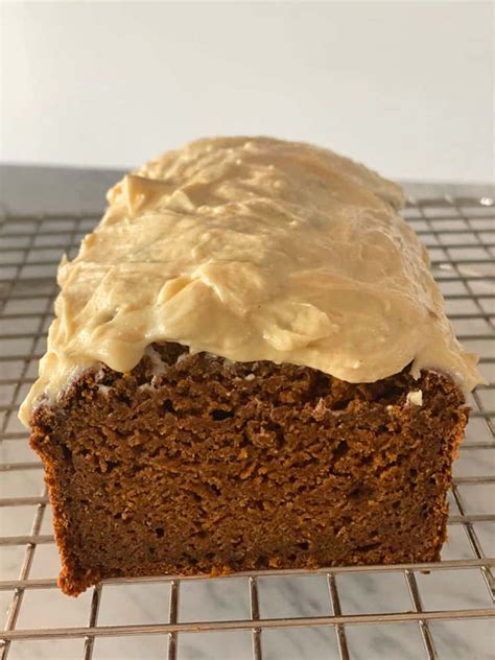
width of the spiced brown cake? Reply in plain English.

The spiced brown cake is roughly 4.9 inches across.

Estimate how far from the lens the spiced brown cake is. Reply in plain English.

The distance from the camera to the spiced brown cake is 13.8 inches.

